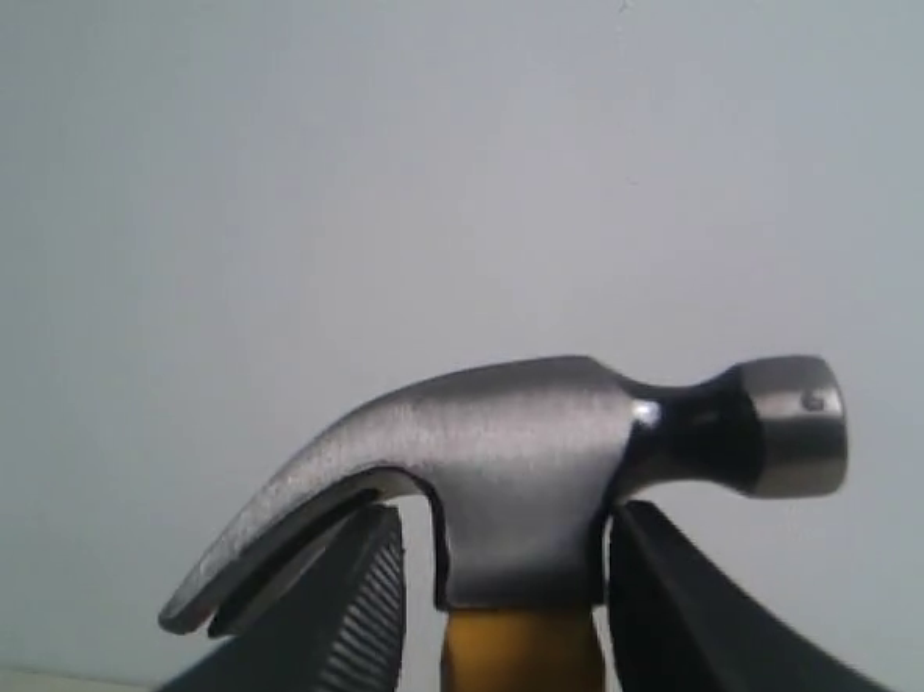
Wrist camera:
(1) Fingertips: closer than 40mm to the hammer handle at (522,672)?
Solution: yes
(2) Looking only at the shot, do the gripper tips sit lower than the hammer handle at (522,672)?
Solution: no
